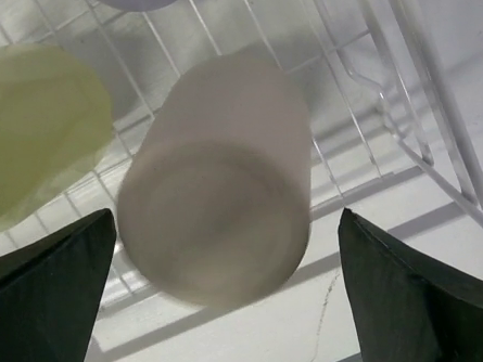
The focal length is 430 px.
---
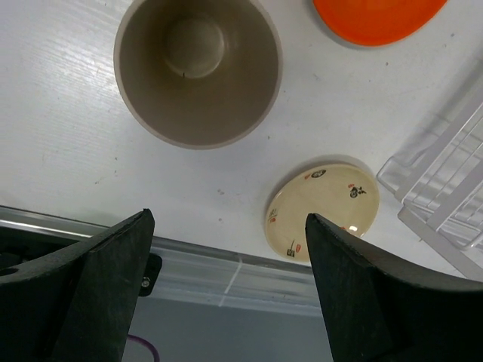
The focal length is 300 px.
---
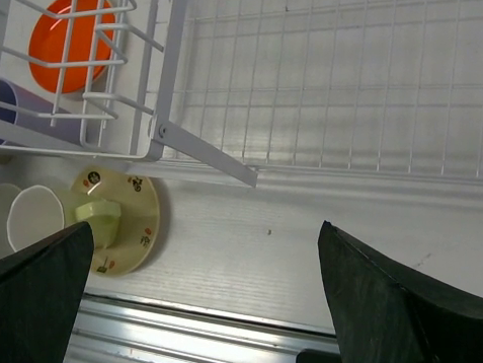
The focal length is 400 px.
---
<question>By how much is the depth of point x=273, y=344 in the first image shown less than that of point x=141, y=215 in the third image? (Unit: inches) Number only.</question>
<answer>5.1</answer>
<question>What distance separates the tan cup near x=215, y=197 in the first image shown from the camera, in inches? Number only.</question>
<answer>5.0</answer>
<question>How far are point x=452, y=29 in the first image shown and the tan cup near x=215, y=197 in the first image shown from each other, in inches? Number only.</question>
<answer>8.9</answer>
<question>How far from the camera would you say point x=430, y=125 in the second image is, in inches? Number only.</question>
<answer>13.9</answer>
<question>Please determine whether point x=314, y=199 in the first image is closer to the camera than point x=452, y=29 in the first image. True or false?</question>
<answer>False.</answer>
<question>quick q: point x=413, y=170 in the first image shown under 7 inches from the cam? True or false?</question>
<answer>False.</answer>
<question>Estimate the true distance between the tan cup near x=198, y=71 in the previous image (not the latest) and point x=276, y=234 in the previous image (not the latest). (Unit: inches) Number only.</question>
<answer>8.7</answer>
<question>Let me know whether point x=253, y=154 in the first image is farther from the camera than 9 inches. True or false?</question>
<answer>False.</answer>
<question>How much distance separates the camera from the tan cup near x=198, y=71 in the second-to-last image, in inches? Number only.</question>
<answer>10.7</answer>
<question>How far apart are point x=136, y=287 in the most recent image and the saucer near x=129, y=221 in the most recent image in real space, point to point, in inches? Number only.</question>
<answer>3.3</answer>
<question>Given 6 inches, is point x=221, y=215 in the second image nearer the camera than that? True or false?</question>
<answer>False.</answer>
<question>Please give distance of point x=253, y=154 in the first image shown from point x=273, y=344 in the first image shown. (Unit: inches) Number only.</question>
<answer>11.1</answer>
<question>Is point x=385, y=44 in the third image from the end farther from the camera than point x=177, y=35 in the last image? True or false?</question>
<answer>True.</answer>
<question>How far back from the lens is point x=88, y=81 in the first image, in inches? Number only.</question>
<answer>9.3</answer>
